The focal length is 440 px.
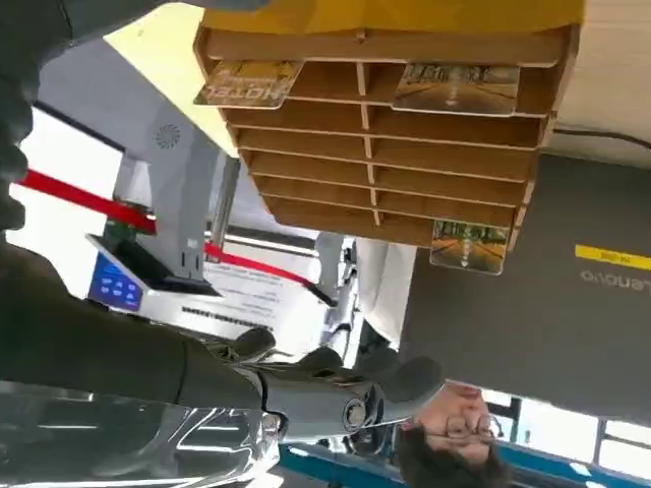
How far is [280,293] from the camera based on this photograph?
7472 millimetres

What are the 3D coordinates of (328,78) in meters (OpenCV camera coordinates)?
(0.001, -0.101, 0.270)

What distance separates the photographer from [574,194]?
437 mm

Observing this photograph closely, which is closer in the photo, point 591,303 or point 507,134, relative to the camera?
point 507,134

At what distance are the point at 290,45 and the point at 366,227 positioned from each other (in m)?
0.166

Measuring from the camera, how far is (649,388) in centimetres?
35.1

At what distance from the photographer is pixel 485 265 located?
0.341 metres

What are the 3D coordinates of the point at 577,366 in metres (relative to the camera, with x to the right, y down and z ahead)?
(0.208, 0.102, 0.362)

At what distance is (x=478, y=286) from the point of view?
0.399 m

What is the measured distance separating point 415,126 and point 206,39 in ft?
0.454

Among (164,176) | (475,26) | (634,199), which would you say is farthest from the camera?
(164,176)

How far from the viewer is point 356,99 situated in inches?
10.33

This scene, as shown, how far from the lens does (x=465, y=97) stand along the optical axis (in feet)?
0.677

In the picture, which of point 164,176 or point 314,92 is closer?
point 314,92

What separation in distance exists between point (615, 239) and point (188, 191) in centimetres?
137.7

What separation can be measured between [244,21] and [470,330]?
0.295 meters

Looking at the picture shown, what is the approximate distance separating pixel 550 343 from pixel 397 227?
0.165m

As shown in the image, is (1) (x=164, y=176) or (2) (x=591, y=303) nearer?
(2) (x=591, y=303)

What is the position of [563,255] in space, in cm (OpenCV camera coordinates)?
(22.1, 1.1, 40.8)

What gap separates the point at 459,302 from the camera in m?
0.391

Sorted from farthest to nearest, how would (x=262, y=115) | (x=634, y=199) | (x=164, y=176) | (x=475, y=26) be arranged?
(x=164, y=176), (x=634, y=199), (x=262, y=115), (x=475, y=26)

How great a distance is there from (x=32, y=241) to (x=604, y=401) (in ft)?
11.919

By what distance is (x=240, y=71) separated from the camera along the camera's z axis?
255 millimetres
